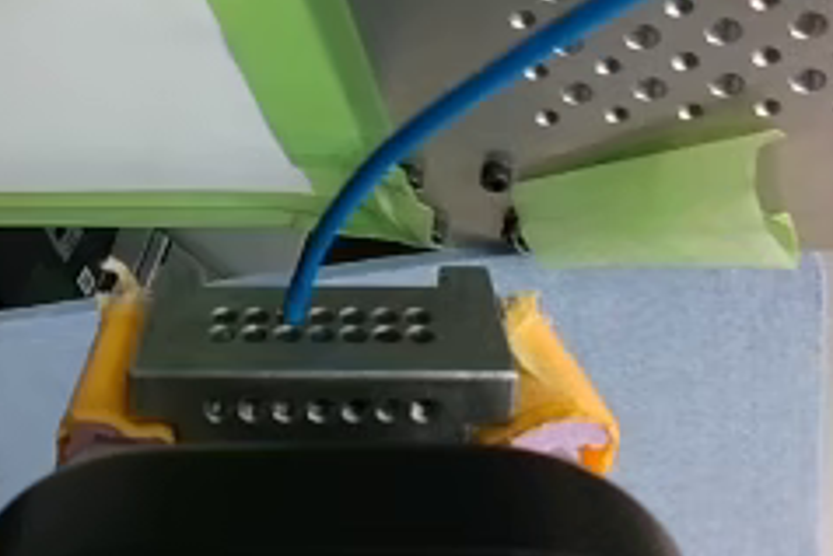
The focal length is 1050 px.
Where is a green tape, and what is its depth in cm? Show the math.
Location: (659, 208)
Endpoints: (529, 242), (760, 202)
Apparent size = sqrt((760 - 529)**2 + (242 - 202)**2) = 234 px
Real size ~ 7.4 cm
Depth = focal length * real size / apparent size = 1050 * 7.4 / 234 = 33.2 cm
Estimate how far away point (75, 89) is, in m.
0.37
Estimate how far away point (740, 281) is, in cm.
37.3
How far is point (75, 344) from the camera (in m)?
0.43
